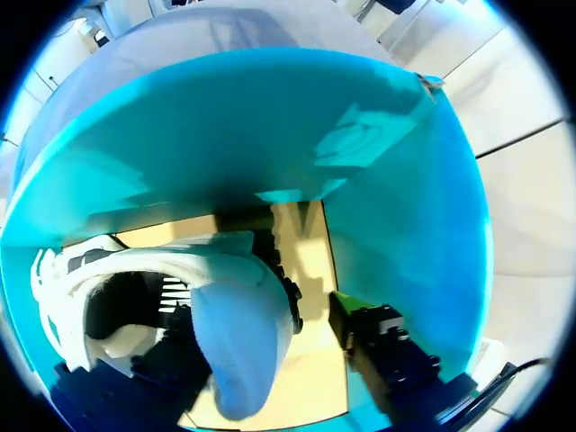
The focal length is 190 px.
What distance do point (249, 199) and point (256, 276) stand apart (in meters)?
0.068

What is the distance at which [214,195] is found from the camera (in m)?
0.111

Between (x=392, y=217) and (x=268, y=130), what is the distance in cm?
6.4

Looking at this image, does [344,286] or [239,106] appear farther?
[344,286]

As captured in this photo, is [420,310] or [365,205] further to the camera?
[365,205]

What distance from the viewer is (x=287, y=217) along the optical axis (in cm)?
16.3

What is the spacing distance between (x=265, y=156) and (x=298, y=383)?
211mm

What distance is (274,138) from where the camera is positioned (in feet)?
0.209

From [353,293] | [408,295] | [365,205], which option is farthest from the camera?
[353,293]

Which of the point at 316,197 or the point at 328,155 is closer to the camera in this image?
the point at 328,155

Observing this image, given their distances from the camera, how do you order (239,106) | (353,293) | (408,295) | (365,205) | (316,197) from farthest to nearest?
1. (316,197)
2. (353,293)
3. (365,205)
4. (408,295)
5. (239,106)

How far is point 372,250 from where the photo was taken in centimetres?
10.0

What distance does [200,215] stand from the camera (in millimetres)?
151

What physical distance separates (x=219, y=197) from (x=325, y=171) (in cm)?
6.7

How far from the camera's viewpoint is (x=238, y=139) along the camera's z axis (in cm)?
6.1

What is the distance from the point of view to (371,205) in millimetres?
94

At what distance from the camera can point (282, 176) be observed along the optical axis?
3.99 inches

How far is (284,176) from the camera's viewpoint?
0.102 meters

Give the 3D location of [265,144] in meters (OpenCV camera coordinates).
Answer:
(-0.008, -0.028, 0.067)

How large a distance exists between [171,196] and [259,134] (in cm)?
7.1

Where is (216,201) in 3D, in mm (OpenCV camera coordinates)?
(-47, -13, 121)

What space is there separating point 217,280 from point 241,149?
0.162ft

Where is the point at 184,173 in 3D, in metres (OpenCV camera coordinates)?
(-0.045, -0.021, 0.075)
